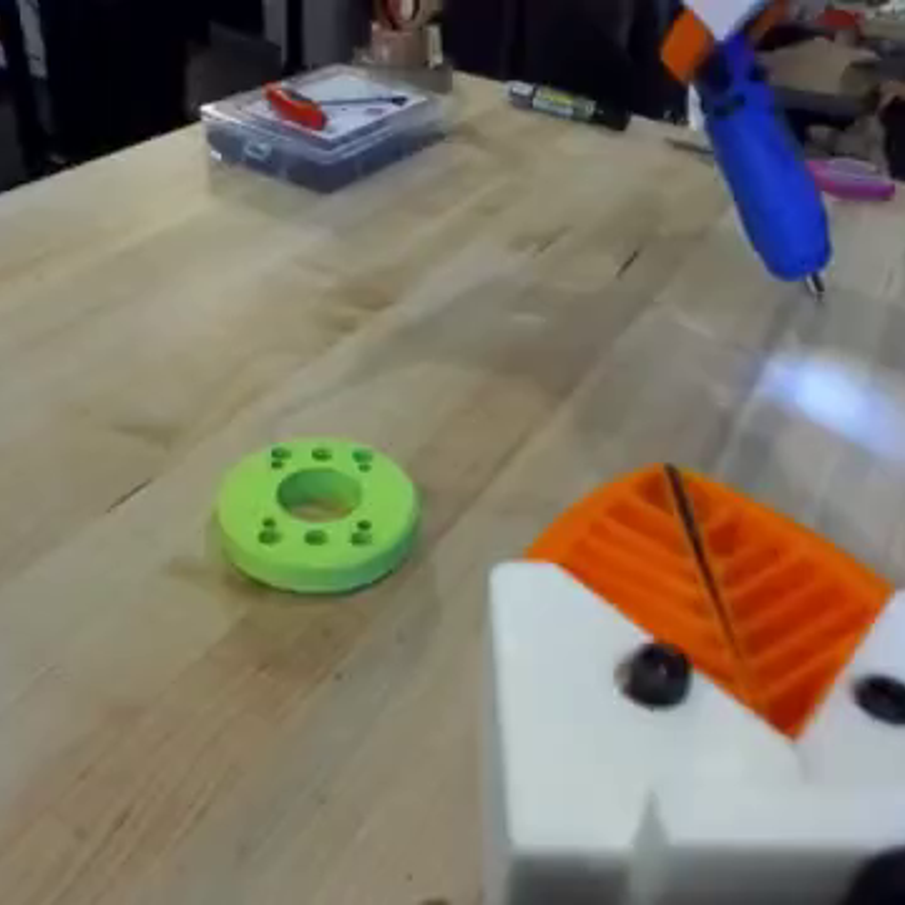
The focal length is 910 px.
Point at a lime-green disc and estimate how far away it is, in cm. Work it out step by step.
Pixel: (315, 493)
Edge pixels: (217, 515), (418, 515)
Span in the image = 418 - 217 = 201 px
Physical span ≈ 8.7 cm
Depth = focal length · physical span / span in the image = 910 · 8.7 / 201 = 39.4 cm
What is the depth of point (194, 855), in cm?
29.4
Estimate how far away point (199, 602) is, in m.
0.379
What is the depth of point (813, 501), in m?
0.470
